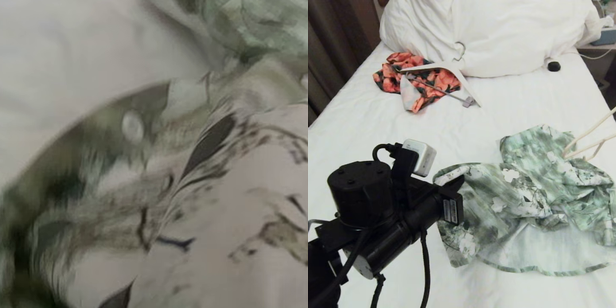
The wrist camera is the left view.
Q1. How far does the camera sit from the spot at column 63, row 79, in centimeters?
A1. 38.4 cm

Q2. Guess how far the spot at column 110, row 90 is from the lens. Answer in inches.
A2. 15.0 in

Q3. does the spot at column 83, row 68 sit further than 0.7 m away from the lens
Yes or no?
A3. no

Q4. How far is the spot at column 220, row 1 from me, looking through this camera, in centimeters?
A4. 38.1 cm

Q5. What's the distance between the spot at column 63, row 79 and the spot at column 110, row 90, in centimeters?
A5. 3.3 cm

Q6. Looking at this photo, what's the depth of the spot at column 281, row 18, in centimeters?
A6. 37.6 cm

